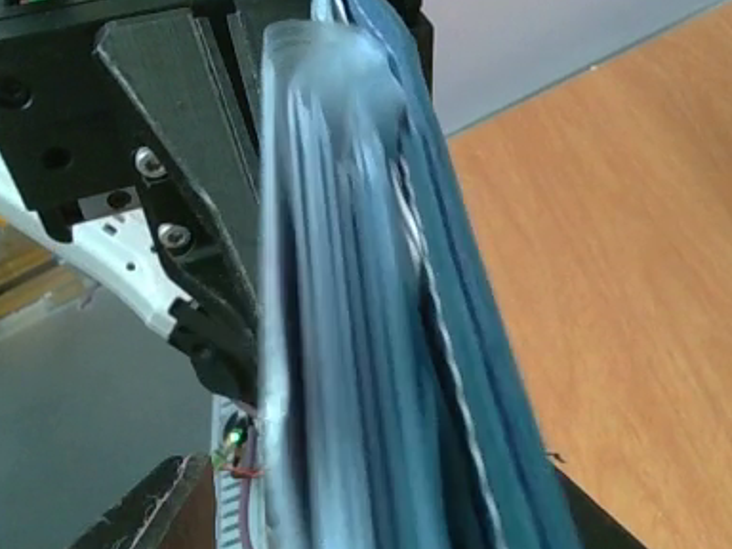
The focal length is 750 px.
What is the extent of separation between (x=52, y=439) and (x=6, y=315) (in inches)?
9.82

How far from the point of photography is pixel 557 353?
0.512 meters

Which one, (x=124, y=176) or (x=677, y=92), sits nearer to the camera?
(x=124, y=176)

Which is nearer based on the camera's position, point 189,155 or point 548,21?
point 189,155

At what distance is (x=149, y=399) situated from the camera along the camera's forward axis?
2.197 ft

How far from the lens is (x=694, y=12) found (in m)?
0.739

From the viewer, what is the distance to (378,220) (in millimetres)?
73

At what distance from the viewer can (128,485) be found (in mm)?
615

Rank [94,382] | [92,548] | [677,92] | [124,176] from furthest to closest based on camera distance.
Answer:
1. [94,382]
2. [677,92]
3. [124,176]
4. [92,548]

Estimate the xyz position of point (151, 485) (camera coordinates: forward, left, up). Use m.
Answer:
(0.082, 0.023, -0.023)

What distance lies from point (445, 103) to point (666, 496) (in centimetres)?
47.6

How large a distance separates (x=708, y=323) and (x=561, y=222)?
0.145 meters

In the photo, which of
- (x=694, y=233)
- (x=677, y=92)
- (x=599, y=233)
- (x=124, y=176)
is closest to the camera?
(x=124, y=176)

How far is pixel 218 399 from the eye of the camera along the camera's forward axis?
2.069 ft

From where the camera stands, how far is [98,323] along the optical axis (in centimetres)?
78.4

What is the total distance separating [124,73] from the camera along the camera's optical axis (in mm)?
133

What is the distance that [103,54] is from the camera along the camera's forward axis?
0.442 ft

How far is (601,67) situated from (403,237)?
0.664 metres

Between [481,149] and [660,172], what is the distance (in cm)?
16.8

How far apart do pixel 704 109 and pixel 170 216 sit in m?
0.542

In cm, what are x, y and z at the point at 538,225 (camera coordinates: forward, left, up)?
(59.2, -13.6, 3.9)

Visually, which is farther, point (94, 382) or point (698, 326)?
point (94, 382)

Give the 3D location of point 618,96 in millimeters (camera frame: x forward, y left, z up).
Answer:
(643, -218, 154)
